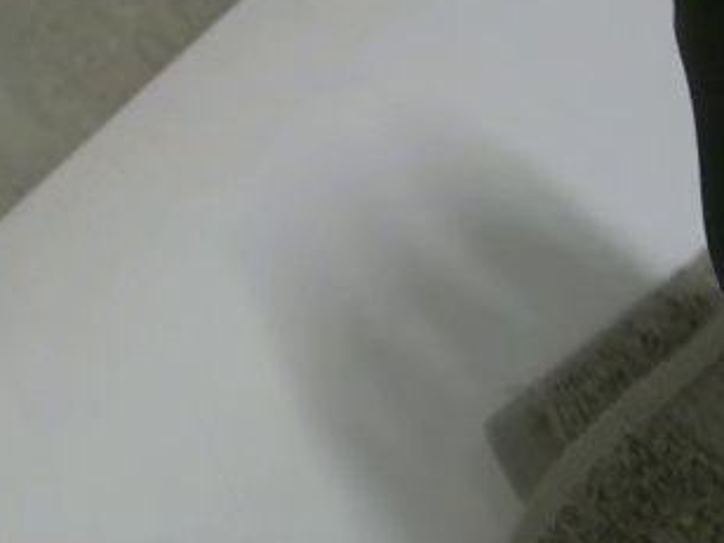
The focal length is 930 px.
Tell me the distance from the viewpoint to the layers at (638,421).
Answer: 21.8 cm
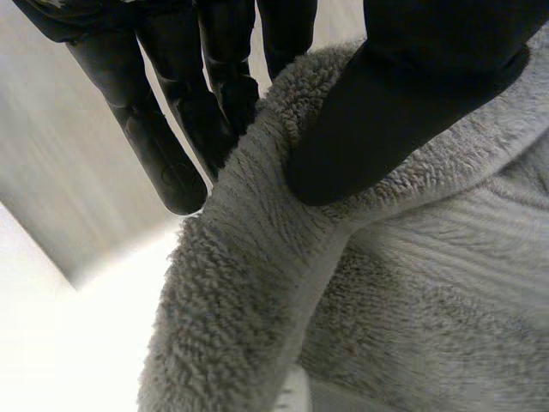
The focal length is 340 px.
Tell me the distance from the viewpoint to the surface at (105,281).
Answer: 57.3 cm
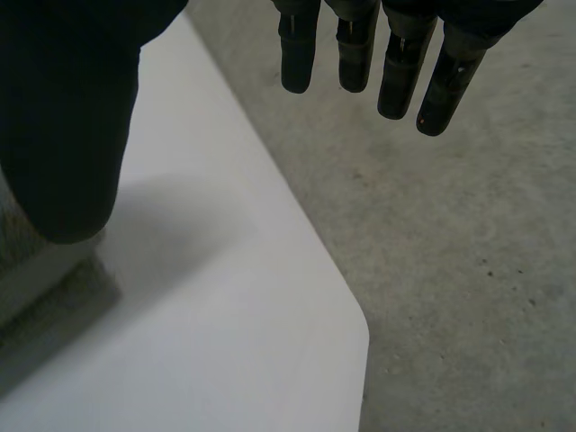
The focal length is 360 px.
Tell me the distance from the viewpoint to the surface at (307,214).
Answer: 60.0 cm
